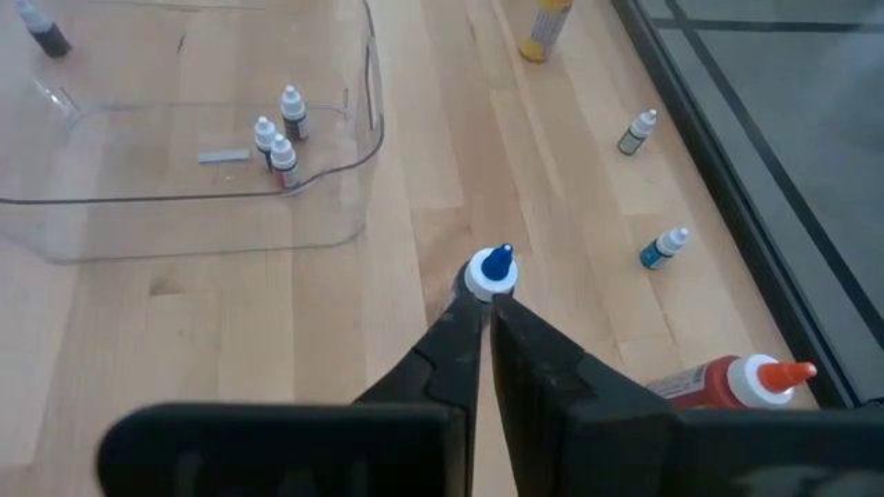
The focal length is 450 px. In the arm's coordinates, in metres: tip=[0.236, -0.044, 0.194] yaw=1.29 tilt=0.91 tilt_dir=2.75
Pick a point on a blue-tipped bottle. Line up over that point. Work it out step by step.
Blue-tipped bottle: pixel (491, 271)
Going straight down, the gripper lands at: (414, 442)
Gap right in the picture ≈ 0.030 m
Gap up in the picture ≈ 0.073 m
Picture right, in the arm's axes = (cos(yaw), sin(yaw)) = (cos(1.29), sin(1.29)) = (0.277, 0.961)
Picture up, in the arm's axes = (-sin(yaw), cos(yaw)) = (-0.961, 0.277)
Move = gap right × picture right + gap up × picture up = 0.030 × (0.277, 0.961) + 0.073 × (-0.961, 0.277) = (-0.062, 0.049) m
Goal = tip + move = (0.236, -0.044) + (-0.062, 0.049) = (0.174, 0.005) m
Distance to move = √((-0.062)² + 0.049²) = 0.079 m
Lined up to begin with (within 0.02 m)? 0.079 ≥ 0.02, so no
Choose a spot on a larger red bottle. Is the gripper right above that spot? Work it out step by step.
Larger red bottle: pixel (732, 380)
Going straight down, the gripper lands at: (414, 442)
Gap right in the picture ≈ 0.171 m
Gap up in the picture ≈ 0.027 m
Picture right, in the arm's axes = (cos(yaw), sin(yaw)) = (cos(1.29), sin(1.29)) = (0.277, 0.961)
Picture up, in the arm's axes = (-sin(yaw), cos(yaw)) = (-0.961, 0.277)
Move = gap right × picture right + gap up × picture up = 0.171 × (0.277, 0.961) + 0.027 × (-0.961, 0.277) = (0.021, 0.172) m
Goal = tip + move = (0.236, -0.044) + (0.021, 0.172) = (0.257, 0.128) m
Distance to move = √(0.021² + 0.172²) = 0.173 m
Lined up (within 0.02 m)? 0.173 ≥ 0.02, so no
